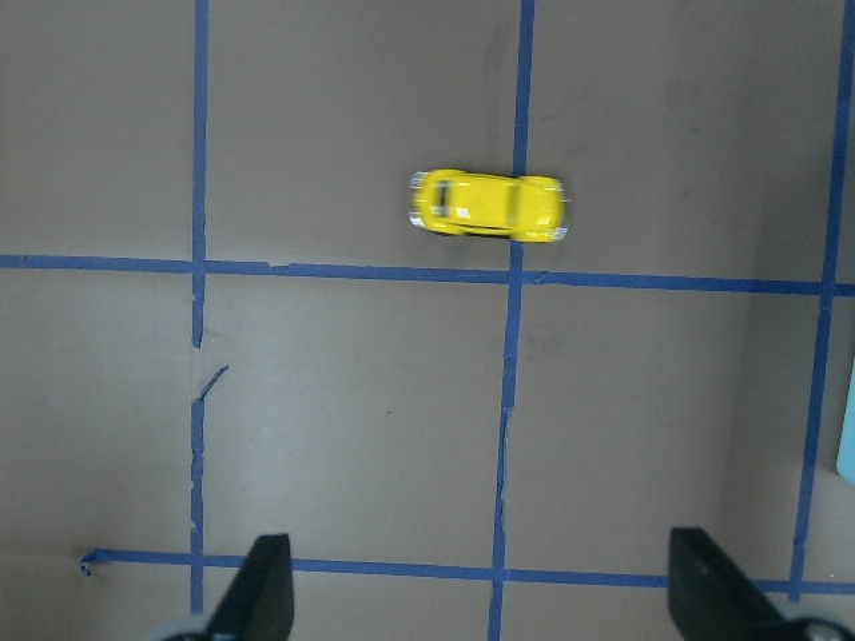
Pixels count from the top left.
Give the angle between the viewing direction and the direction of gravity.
6 deg.
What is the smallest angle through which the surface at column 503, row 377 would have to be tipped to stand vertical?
90 deg.
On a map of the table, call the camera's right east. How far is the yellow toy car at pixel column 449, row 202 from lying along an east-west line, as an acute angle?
5 deg.
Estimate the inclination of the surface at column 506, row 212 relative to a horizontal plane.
2 deg.
